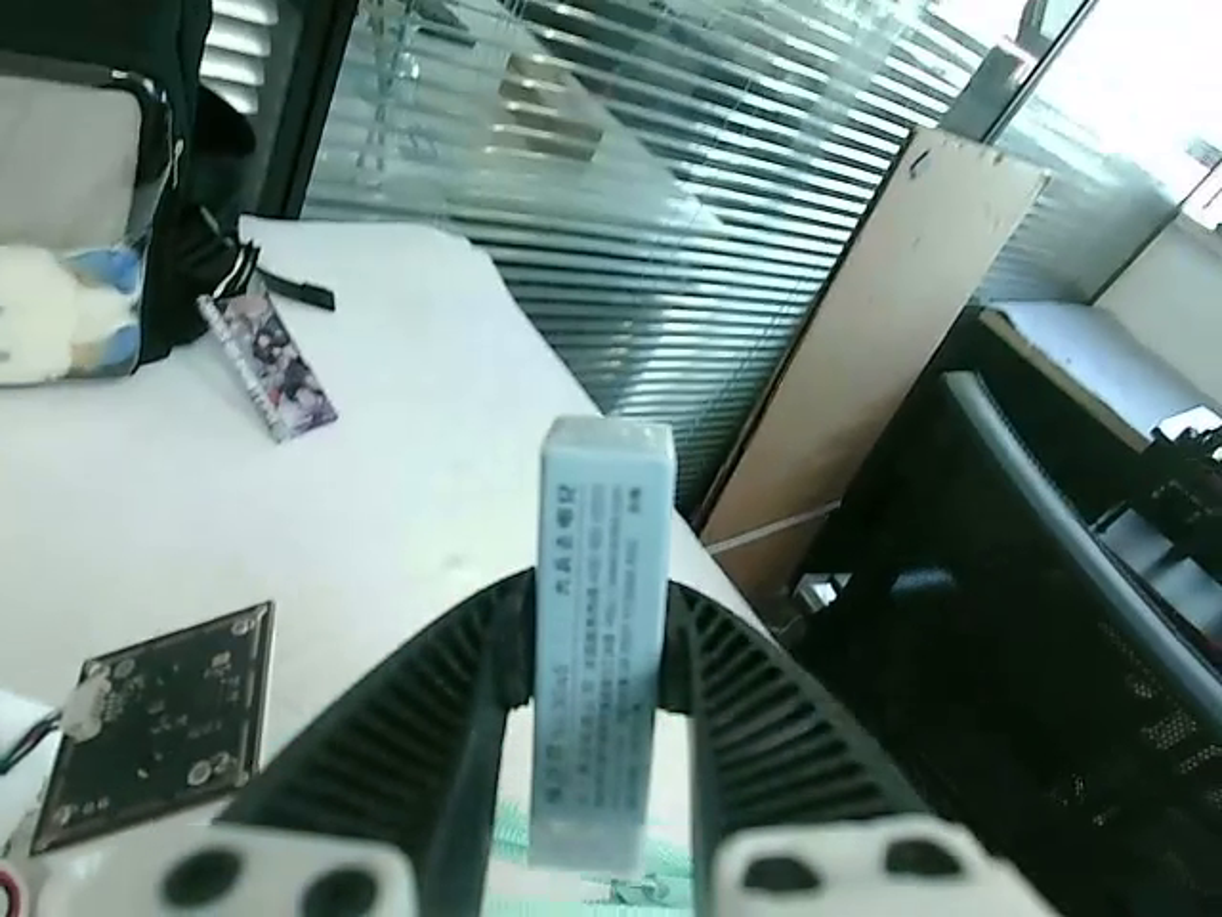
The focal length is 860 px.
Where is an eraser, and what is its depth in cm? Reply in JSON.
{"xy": [608, 467], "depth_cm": 11.2}
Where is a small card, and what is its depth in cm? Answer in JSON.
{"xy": [281, 383], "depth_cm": 57.8}
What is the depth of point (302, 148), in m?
0.748
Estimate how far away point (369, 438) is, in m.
0.596
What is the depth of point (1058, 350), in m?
1.661
